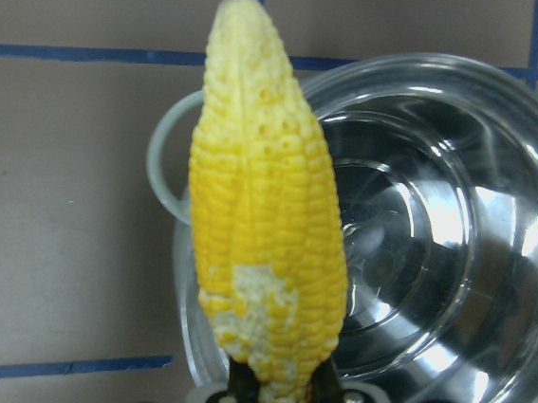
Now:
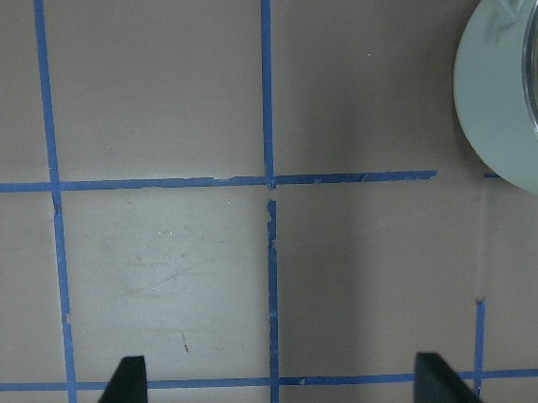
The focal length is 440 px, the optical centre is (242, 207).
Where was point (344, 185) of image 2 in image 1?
[43, 378]
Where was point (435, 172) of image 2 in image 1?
[170, 358]
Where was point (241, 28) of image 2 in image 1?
out of view
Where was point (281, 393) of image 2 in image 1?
out of view
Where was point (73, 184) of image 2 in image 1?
out of view
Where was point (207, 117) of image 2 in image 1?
out of view
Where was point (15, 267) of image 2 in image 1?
out of view
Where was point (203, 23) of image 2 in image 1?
out of view
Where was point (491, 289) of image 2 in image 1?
out of view
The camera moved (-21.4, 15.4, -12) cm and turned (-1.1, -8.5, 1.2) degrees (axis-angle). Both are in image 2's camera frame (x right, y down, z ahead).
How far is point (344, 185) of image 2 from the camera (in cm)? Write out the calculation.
Match in image 1: (43, 378)
Lens distortion: small
With the camera's turn undone = (43, 378) rotated by (1.1, 8.5, -1.2) degrees = (122, 363)
Disparity in x = 122 − 344 = -222 px
Pixels from centre = 122 − 242 = -120 px
Depth = (focal length × move right − pixels from centre × move ahead) ÷ disparity = (440 × (-21.4) − (-120) × (-12)) ÷ (-222) = (-9416 − 1440) ÷ (-222) = -10856 ÷ (-222) = 48.9 cm
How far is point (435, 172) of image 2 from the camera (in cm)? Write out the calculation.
Match in image 1: (170, 358)
Lens distortion: small
With the camera's turn undone = (170, 358) rotated by (1.1, 8.5, -1.2) degrees = (239, 348)
Disparity in x = 239 − 435 = -196 px
Pixels from centre = 239 − 242 = -3 px
Depth = (focal length × move right − pixels from centre × move ahead) ÷ disparity = (440 × (-21.4) − (-3) × (-12)) ÷ (-196) = (-9416 − 36) ÷ (-196) = -9452 ÷ (-196) = 48.2 cm
